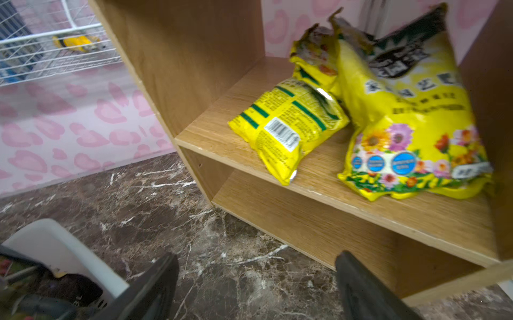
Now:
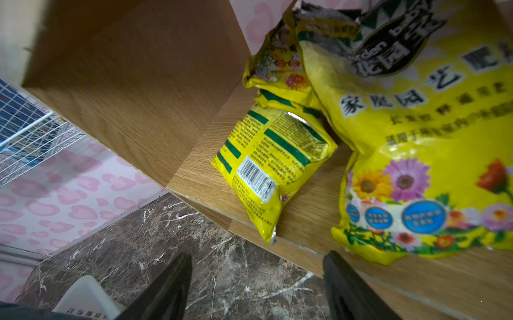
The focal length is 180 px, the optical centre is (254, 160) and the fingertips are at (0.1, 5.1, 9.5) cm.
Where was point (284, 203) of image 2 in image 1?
[301, 157]
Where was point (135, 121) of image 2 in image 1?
[167, 65]
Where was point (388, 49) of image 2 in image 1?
[392, 64]
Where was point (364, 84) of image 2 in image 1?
[378, 79]
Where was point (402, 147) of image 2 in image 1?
[400, 116]
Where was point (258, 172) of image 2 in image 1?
[286, 129]
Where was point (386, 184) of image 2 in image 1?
[386, 139]
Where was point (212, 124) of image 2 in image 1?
[223, 96]
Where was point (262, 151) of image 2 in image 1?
[289, 115]
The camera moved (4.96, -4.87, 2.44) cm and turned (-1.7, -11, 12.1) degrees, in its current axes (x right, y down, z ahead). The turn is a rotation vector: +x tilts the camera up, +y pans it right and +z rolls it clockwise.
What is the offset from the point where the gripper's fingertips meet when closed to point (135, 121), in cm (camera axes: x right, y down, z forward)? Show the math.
Same point in image 1: (167, 65)
Lens distortion: small
Corrected for the turn = (167, 65) rotated by (1.7, 11, -12.1) degrees = (189, 82)
Disparity in x = 189 − 135 = 54 px
Pixels from centre = 189 − 254 = -65 px
Depth = (focal length × move right − pixels from centre × move ahead) / disparity = (180 × 4.96 − (-65) × 2.44) / 54 = (892.8 − (-158.6)) / 54 = 1051.4 / 54 = 19.5 cm
Right of the camera ≈ -13.0 cm
Down from the camera ≈ -4.0 cm
From the fingertips = (right, down, depth) − fingertips = (-13.0, -4.0, 19.5) − (0.1, 5.1, 9.5) = (-13.1, -9.1, 10.0) cm
Between the fingers? no
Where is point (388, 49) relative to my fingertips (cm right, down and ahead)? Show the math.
Same point in image 1: (392, 64)
Lens distortion: small
Corrected for the turn = (392, 64) rotated by (1.7, 11, -12.1) degrees = (430, 2)
Disparity in y = 2 − 49 = -47 px
Pixels from centre = 2 − 160 = -158 px
Depth = (focal length × move down − pixels from centre × move ahead) / disparity = (180 × (-4.87) − (-158) × 2.44) / (-47) = (-876.6 − (-385.52)) / (-47) = -491.08 / (-47) = 10.4 cm
Right of the camera ≈ 7.7 cm
Down from the camera ≈ -6.0 cm
From the fingertips = (right, down, depth) − fingertips = (7.7, -6.0, 10.4) − (0.1, 5.1, 9.5) = (7.6, -11.1, 0.9) cm
Between the fingers? no
